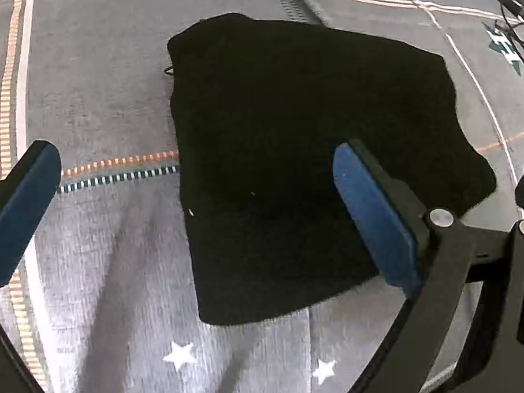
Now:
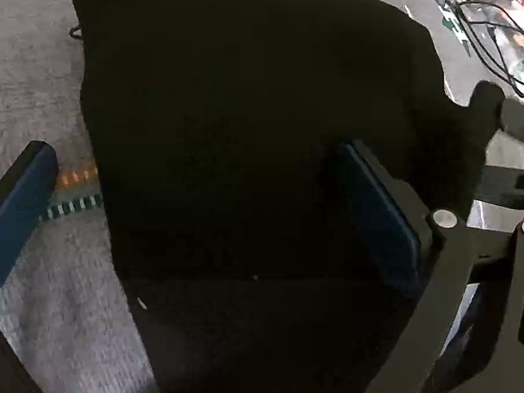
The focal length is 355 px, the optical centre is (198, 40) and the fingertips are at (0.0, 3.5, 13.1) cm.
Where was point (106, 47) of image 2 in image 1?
[187, 80]
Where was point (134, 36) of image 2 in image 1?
[202, 69]
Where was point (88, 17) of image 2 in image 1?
[176, 60]
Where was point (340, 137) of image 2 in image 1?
[346, 138]
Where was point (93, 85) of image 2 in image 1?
[178, 103]
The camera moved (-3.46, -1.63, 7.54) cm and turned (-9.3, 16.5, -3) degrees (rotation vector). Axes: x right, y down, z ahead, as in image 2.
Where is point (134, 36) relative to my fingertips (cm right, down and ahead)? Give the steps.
Same point in image 1: (202, 69)
Lens distortion: small
Without the rotation = (202, 69) rotated by (9.3, -16.5, 3) degrees = (97, 8)
Disparity in x = 97 - 134 = -37 px
Pixels from centre = 97 - 198 = -101 px
Depth = (focal length * move right - pixels from centre * move ahead) / disparity = (355 * (-3.46) - (-101) * 7.54) / (-37) = (-1228.3 - (-761.54)) / (-37) = -466.76 / (-37) = 12.6 cm
Right of the camera = (x - centre x) * depth / focal length = (134 - 198) * 12.6 / 355 = -2.3 cm
Down from the camera = (y - centre y) * depth / focal length = (36 - 40) * 12.6 / 355 = -0.1 cm
Offset = (right, down, depth) - fingertips = (-2.3, -0.1, 12.6) - (0.0, 3.5, 13.1) = (-2.3, -3.6, -0.5) cm
Between the fingers? no
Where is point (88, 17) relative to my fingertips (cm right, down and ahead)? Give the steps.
Same point in image 1: (176, 60)
Lens distortion: too large to triangulate
Estimated depth: about 12.8 cm
Right of the camera = (x - centre x) * depth / focal length = (88 - 198) * 12.8 / 355 = -4.0 cm
Down from the camera = (y - centre y) * depth / focal length = (17 - 40) * 12.8 / 355 = -0.8 cm
Offset = (right, down, depth) - fingertips = (-4.0, -0.8, 12.8) - (0.0, 3.5, 13.1) = (-4.0, -4.3, -0.3) cm
Between the fingers? no
